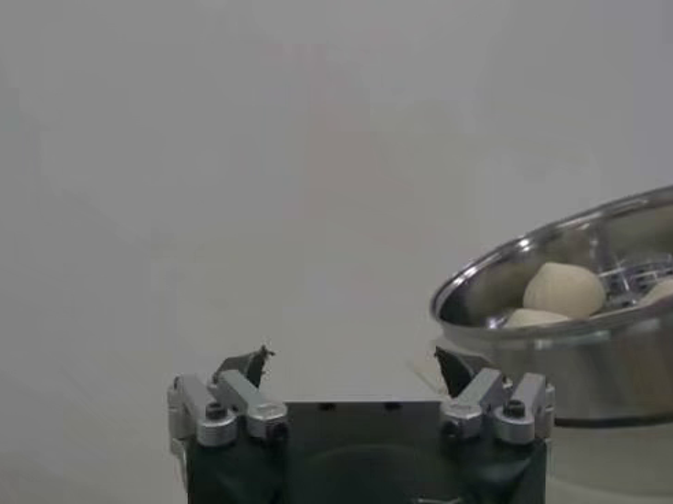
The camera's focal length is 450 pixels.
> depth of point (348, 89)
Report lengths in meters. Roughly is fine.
Approx. 0.62 meters
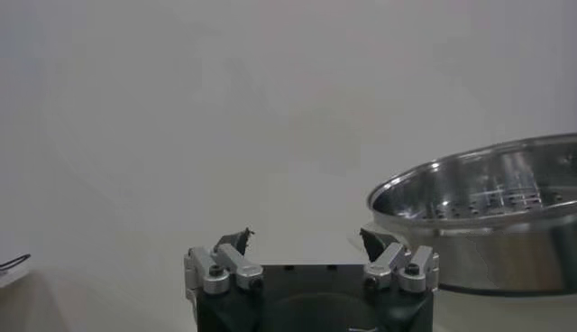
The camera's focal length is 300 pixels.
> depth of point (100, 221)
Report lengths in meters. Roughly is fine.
Approx. 0.60 meters
